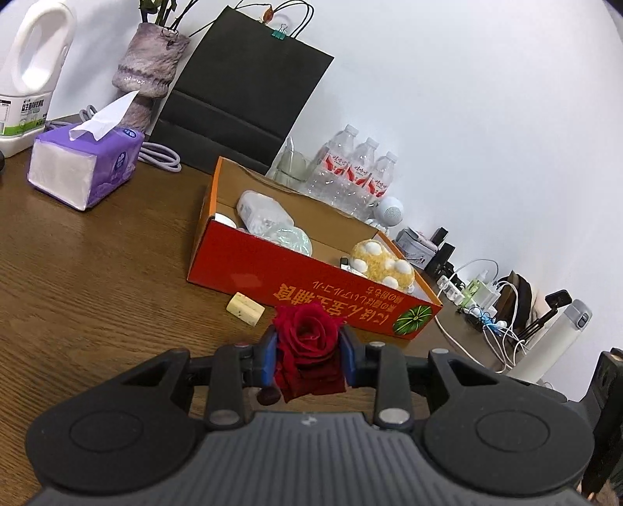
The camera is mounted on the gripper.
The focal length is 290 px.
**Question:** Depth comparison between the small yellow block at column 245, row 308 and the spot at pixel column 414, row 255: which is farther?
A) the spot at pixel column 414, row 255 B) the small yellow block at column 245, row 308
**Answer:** A

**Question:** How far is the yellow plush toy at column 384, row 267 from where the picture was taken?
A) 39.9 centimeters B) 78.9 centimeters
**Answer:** A

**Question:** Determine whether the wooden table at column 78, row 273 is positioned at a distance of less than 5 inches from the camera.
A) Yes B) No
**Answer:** B

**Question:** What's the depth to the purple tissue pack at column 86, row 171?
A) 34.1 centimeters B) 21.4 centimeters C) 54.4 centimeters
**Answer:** B

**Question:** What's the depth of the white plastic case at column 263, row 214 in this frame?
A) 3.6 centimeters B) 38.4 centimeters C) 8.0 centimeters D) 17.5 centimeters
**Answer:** B

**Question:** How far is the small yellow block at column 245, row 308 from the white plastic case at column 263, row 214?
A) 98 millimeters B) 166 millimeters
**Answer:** B

